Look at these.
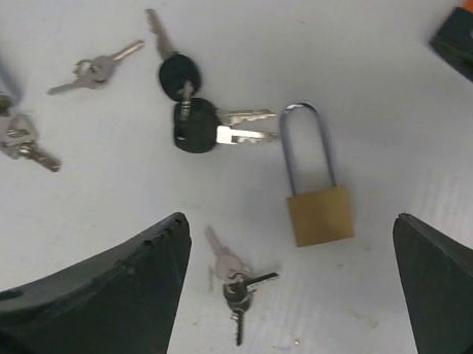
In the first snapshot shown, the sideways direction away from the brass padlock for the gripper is left.
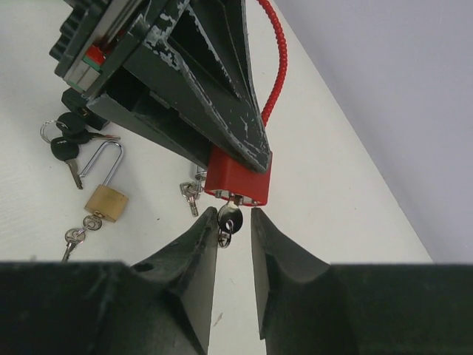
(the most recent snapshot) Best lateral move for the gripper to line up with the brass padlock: left.
